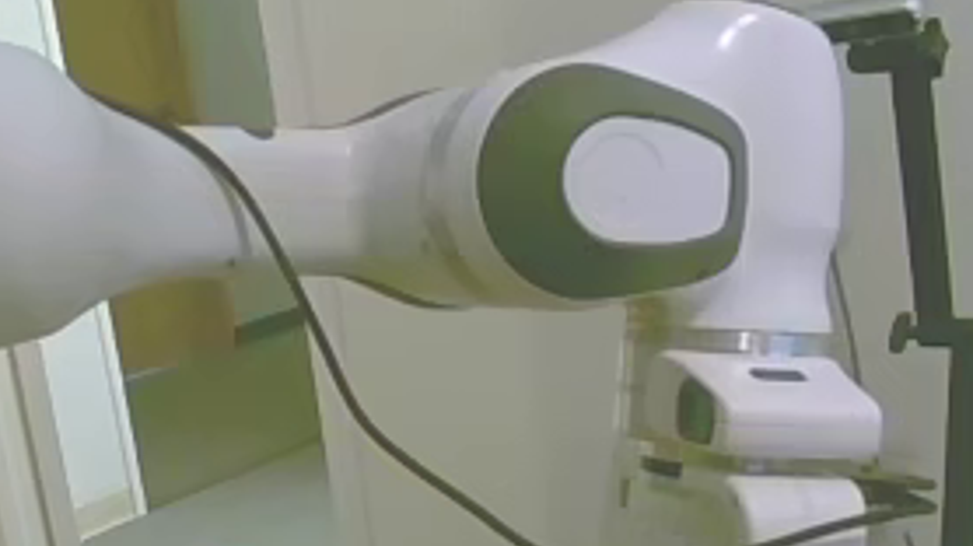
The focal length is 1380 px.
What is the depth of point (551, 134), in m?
0.485
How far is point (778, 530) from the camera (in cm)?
49.0
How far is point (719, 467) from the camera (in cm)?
51.1
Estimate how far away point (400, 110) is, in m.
0.588
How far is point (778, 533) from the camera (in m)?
0.490
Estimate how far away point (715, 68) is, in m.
0.525
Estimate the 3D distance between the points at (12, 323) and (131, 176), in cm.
9.2
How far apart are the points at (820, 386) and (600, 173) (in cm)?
12.0
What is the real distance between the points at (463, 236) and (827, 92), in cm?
15.7
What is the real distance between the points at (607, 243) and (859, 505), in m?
0.131
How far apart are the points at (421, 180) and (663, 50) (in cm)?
10.3
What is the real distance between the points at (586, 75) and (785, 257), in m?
0.113
